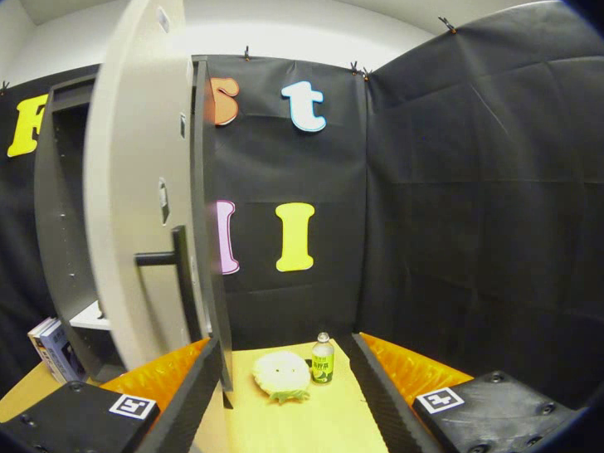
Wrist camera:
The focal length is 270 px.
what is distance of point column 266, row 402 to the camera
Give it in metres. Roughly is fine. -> Around 0.61 metres.
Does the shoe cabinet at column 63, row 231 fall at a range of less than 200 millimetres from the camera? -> No.
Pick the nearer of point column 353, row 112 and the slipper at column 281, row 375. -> The closer one is the slipper at column 281, row 375.
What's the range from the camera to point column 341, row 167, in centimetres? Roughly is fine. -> Estimated at 116 centimetres.
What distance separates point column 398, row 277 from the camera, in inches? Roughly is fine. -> Roughly 42 inches from the viewpoint.
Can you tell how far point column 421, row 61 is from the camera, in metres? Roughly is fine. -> That's 0.80 metres.
